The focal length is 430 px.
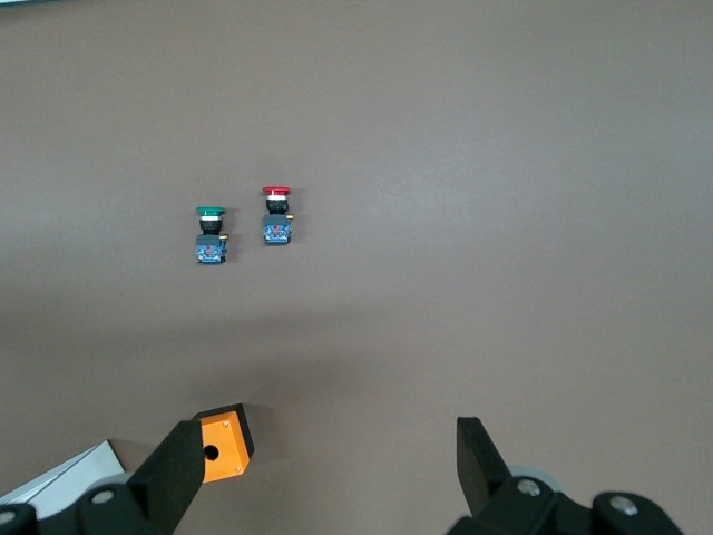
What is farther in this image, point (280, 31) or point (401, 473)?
point (401, 473)

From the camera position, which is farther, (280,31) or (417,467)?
(417,467)

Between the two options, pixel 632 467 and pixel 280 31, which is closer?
pixel 280 31

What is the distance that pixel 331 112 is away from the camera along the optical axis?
0.610 m

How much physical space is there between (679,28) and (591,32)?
0.395 feet

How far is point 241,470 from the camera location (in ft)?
1.913

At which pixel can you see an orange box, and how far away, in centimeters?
[221,445], 58.1 centimeters

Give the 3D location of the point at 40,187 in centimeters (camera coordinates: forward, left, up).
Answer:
(62.0, 46.2, 11.8)

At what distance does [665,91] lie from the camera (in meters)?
0.603

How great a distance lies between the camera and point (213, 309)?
2.071 ft

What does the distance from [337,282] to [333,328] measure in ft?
0.221

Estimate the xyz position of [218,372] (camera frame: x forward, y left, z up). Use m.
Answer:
(0.638, 0.208, -0.154)

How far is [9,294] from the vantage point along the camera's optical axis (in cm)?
63.0

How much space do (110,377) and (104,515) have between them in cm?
63.5

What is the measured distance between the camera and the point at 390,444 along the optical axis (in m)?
0.644

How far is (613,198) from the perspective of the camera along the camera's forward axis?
0.615 metres

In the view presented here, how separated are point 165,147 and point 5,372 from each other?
1.361 ft

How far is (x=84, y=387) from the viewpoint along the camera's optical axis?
64.0 cm
